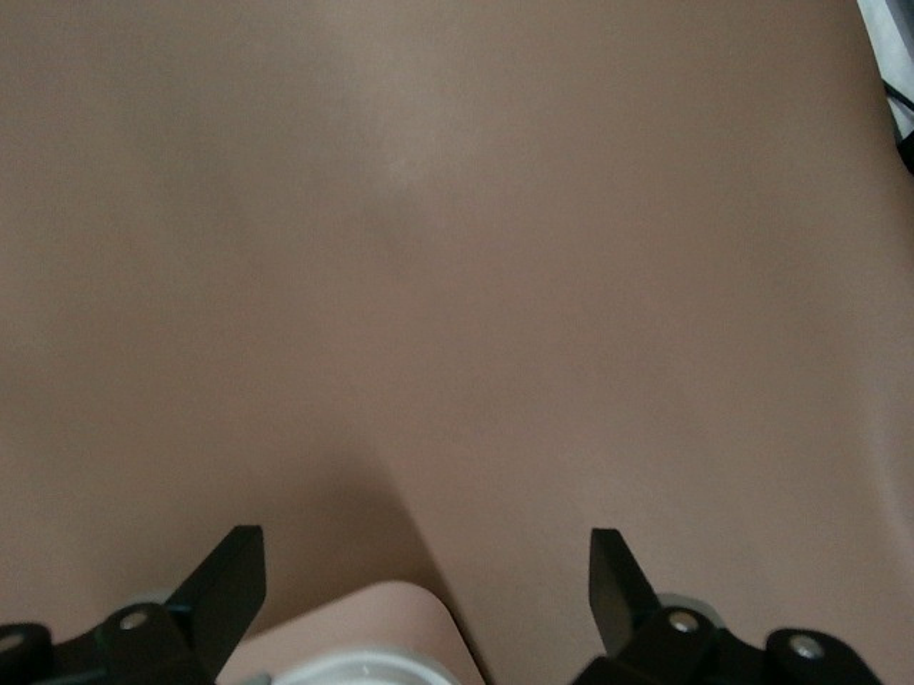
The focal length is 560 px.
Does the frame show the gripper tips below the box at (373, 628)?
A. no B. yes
A

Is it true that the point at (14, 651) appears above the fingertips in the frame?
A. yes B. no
B

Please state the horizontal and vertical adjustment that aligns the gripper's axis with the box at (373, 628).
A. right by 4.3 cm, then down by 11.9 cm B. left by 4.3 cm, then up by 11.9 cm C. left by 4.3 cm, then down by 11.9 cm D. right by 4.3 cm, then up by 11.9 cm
C

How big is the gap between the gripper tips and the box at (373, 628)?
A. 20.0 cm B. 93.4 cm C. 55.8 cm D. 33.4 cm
A

